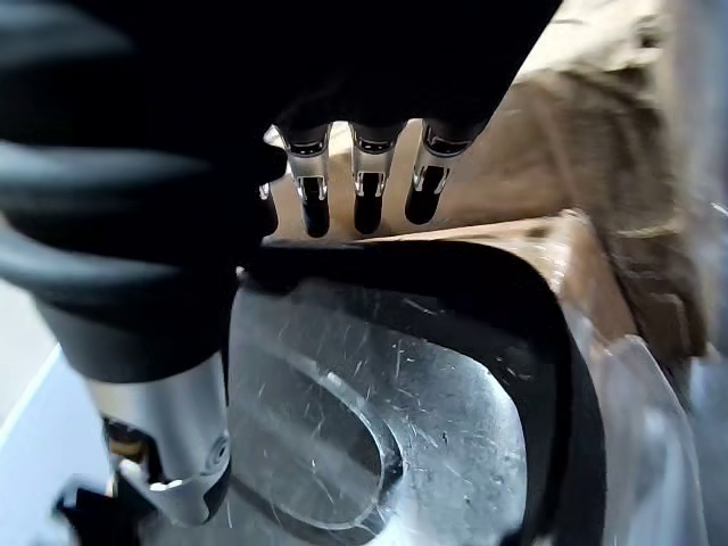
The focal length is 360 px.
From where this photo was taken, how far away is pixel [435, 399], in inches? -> 5.7
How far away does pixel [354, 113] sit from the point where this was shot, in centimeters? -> 7.7
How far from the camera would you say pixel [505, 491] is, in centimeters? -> 12.1
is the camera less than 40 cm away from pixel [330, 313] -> Yes.
